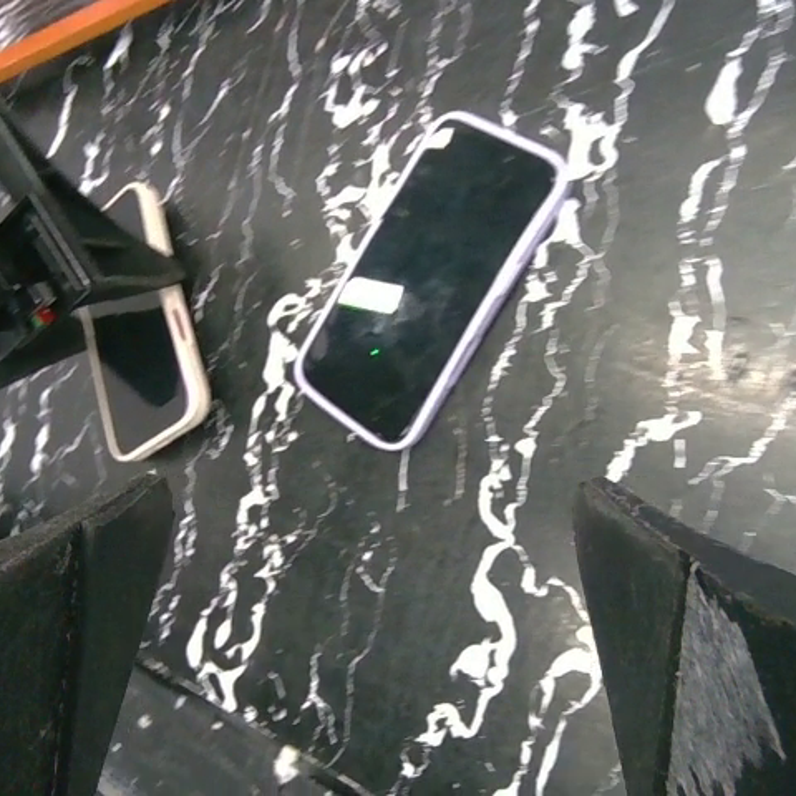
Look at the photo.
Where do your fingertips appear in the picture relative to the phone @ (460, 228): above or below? below
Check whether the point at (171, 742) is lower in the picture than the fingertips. yes
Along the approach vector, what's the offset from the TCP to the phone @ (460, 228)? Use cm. 18.8 centimetres
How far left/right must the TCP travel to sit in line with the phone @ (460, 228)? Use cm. right 3.5 centimetres
